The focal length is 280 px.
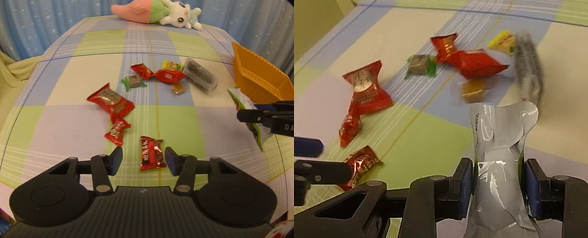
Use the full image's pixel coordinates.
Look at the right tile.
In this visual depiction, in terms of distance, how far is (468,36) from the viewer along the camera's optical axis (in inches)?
13.90

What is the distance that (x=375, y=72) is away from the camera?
0.341m

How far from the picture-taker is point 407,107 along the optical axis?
308 mm

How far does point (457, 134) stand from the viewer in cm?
26.1

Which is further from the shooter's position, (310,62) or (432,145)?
(310,62)

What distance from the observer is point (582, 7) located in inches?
12.37

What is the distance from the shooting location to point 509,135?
141 mm

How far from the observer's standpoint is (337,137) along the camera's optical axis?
1.049ft

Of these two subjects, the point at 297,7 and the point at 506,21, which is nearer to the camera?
the point at 506,21

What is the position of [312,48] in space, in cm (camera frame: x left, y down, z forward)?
(25.3, -12.9, 51.1)

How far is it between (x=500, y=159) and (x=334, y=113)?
0.903ft

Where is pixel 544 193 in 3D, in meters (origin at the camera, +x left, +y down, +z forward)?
(-0.034, 0.026, 0.092)

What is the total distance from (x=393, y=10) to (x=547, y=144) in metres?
0.380

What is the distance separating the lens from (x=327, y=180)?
222 millimetres

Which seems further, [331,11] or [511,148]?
[331,11]

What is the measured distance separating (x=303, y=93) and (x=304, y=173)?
265 millimetres

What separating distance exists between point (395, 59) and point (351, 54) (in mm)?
102
